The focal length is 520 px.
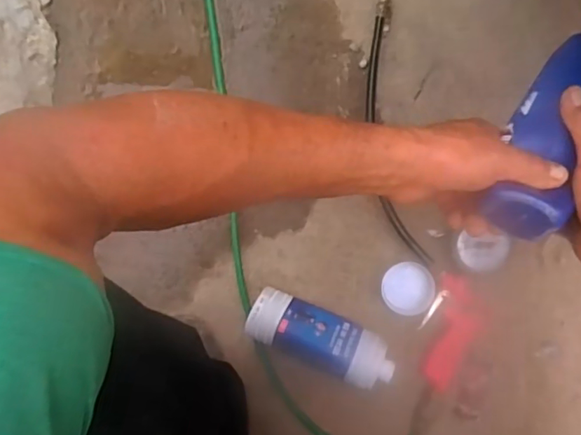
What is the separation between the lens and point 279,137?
326mm

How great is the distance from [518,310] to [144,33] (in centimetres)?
57.0

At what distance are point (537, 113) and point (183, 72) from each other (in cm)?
44.3

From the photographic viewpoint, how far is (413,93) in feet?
2.05

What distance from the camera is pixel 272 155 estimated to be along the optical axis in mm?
322

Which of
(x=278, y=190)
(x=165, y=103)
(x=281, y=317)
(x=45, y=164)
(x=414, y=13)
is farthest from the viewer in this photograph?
(x=414, y=13)

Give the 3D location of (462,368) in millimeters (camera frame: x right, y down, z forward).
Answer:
(195, 171, 584)

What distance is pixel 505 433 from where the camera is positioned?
57.4cm

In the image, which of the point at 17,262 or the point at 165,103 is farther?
the point at 165,103

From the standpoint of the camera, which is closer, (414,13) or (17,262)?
(17,262)

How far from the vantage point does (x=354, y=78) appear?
638 millimetres

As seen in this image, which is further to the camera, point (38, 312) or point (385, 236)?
point (385, 236)

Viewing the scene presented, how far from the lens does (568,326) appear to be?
573 millimetres

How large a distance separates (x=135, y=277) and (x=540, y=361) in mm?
493

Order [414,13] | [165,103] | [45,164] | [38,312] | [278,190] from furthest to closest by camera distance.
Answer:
[414,13]
[278,190]
[165,103]
[45,164]
[38,312]

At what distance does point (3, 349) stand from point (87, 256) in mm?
73

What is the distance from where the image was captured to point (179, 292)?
655 millimetres

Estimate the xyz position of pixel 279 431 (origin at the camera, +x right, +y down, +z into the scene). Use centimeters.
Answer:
(-1.2, 25.6, 63.0)

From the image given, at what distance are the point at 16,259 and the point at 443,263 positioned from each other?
47.4 centimetres

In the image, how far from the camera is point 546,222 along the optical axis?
0.37 m

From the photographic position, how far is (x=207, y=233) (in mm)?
654

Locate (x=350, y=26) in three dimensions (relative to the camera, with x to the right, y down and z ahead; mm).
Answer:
(75, -237, 638)

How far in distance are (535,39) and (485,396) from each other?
1.375ft
